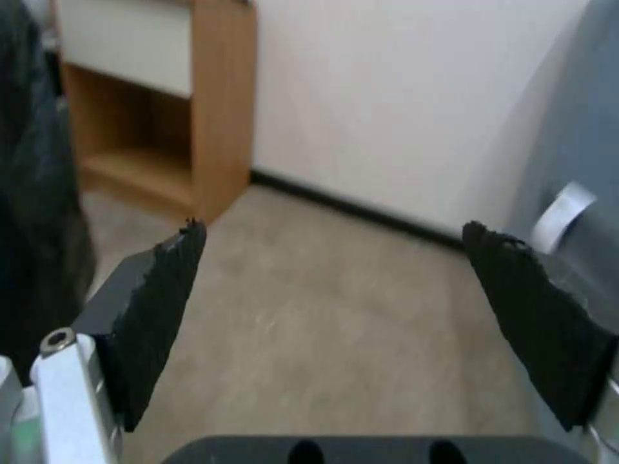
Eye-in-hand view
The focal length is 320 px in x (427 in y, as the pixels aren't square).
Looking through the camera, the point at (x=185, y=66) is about twenty-eight inches away.
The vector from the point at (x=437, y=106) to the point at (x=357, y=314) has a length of twenty inches.
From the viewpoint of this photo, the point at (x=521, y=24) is thirty inches away.
